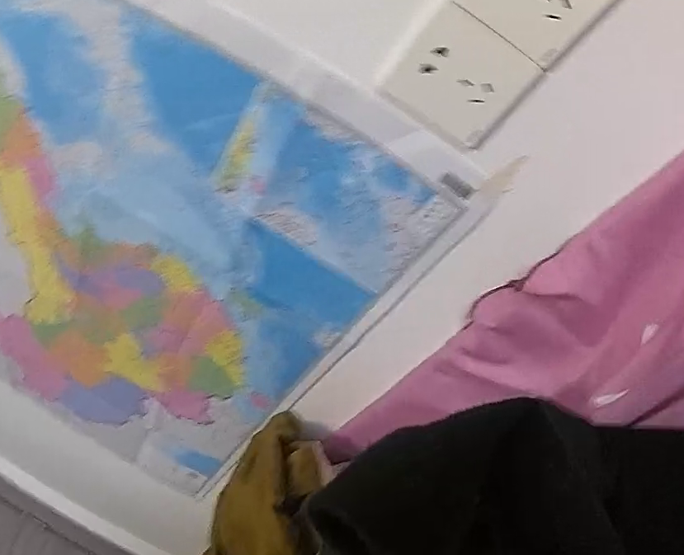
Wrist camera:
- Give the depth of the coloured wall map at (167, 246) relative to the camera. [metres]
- around 0.548 m
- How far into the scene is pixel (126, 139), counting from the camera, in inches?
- around 18.3 in
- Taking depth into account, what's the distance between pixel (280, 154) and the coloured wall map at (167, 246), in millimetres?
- around 191 mm
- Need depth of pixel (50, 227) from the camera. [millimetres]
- around 576 mm
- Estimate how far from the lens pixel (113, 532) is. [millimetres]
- around 1481 mm
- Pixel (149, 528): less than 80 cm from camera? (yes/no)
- no
